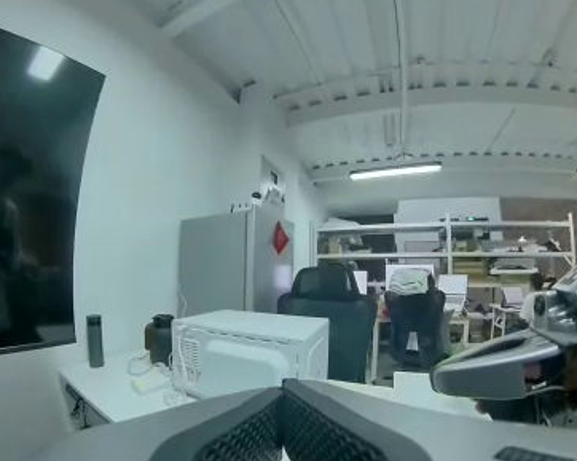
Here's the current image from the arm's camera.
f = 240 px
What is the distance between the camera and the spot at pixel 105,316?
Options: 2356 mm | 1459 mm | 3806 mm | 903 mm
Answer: 903 mm
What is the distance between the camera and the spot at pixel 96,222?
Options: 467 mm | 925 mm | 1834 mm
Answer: 925 mm
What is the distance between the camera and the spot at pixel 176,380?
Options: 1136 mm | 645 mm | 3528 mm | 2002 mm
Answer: 645 mm
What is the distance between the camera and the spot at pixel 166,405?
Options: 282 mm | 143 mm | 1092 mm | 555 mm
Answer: 555 mm
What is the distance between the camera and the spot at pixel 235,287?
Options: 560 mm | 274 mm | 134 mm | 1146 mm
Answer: 1146 mm
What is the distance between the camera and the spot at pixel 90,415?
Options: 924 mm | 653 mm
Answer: 653 mm
